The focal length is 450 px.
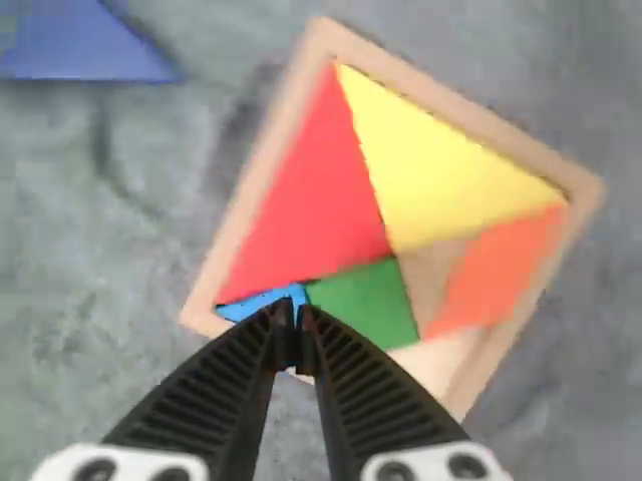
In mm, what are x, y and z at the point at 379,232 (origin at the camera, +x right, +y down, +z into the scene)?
(18, -3, 166)

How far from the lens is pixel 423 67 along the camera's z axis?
16.6 cm

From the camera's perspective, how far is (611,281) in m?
0.187

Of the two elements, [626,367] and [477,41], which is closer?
[477,41]

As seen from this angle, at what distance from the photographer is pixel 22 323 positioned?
17.4 cm

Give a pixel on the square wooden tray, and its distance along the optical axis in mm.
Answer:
(291, 105), 157 mm

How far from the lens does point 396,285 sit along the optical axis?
0.554 ft

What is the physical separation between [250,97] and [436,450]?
5.19 inches

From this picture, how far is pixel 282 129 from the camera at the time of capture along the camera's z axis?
0.158 metres

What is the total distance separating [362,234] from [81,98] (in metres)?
0.110

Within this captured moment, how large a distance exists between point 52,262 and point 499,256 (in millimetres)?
167

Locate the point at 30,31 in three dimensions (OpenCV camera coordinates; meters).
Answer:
(-0.098, -0.068, 0.147)

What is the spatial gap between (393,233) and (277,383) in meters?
0.078

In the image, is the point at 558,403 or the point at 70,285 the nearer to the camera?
the point at 70,285

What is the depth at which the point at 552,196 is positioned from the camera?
16.8 cm

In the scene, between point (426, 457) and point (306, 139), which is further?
point (306, 139)

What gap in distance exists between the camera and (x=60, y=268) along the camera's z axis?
0.560ft

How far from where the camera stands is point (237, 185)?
169 millimetres
